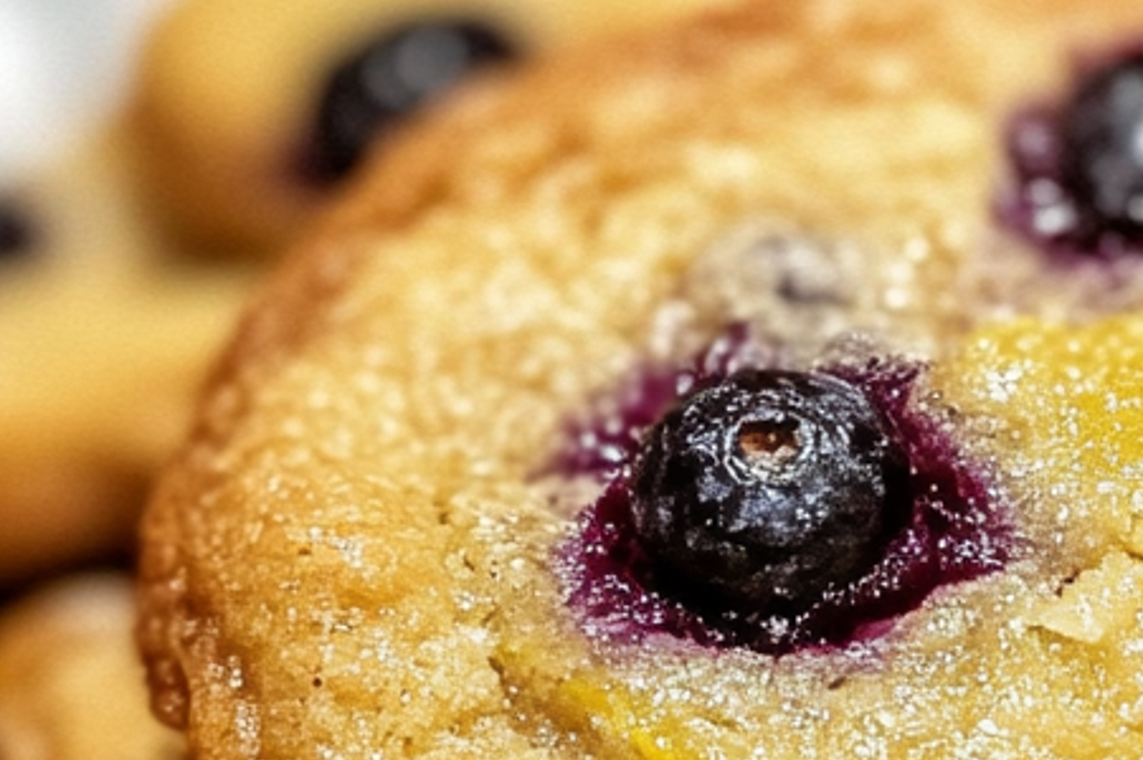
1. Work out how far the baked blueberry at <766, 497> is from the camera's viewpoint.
203 mm
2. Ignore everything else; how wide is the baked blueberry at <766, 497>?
13 mm
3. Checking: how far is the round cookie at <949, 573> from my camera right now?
208 mm
